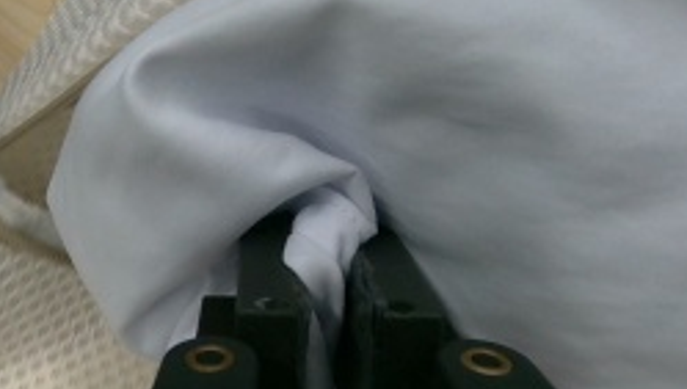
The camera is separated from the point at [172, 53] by 87 millimetres.
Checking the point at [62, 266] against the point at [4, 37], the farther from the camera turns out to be the point at [4, 37].
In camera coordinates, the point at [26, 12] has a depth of 196 millimetres.
